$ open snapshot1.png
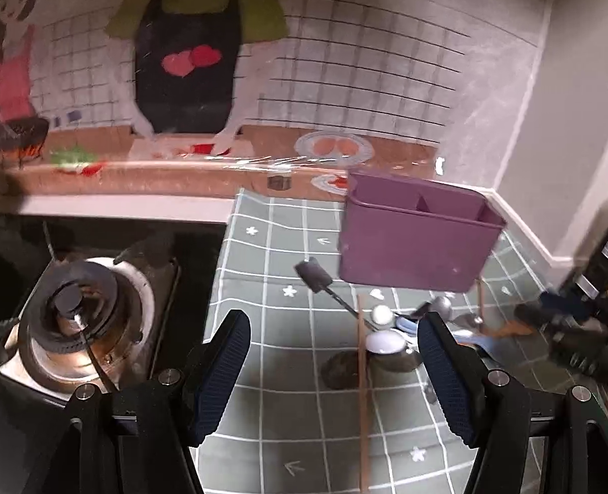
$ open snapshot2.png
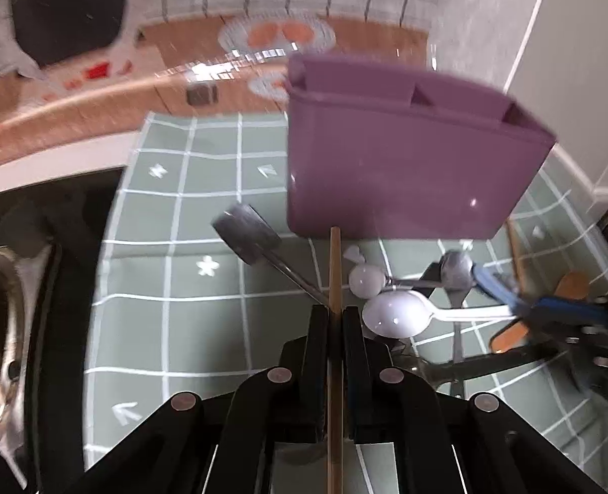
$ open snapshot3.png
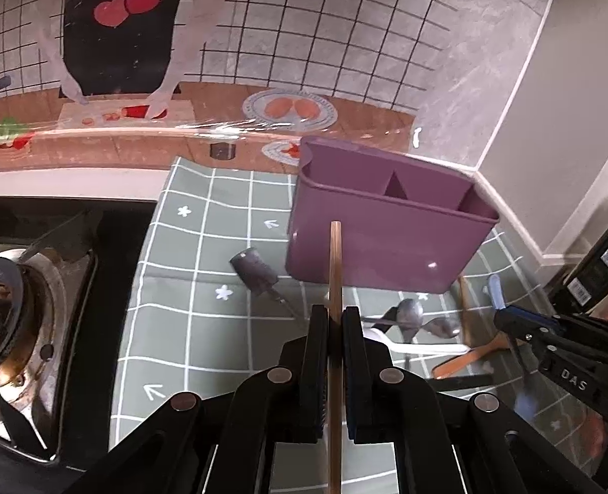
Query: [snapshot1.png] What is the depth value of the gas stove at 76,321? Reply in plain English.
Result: The camera is 9.2 inches from the gas stove at 76,321.
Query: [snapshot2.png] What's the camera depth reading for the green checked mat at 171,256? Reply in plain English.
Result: Somewhere near 7.9 inches.
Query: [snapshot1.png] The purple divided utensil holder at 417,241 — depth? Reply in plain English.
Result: Approximately 12.4 inches.
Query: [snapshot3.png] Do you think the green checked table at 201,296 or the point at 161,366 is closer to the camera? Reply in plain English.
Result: Should be the point at 161,366.
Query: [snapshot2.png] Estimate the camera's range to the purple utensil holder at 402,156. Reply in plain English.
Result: Estimated at 6.5 inches.
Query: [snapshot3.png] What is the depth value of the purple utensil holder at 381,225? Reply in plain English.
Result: Around 9.6 inches.
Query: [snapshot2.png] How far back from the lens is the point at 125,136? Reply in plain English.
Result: Around 11.2 inches.
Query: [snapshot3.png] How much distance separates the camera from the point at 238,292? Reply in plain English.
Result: The point at 238,292 sits about 10.6 inches away.
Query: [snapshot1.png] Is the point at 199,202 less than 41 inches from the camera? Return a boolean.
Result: True
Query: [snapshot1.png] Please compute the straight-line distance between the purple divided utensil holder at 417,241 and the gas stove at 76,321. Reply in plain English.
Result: Close to 14.3 inches.
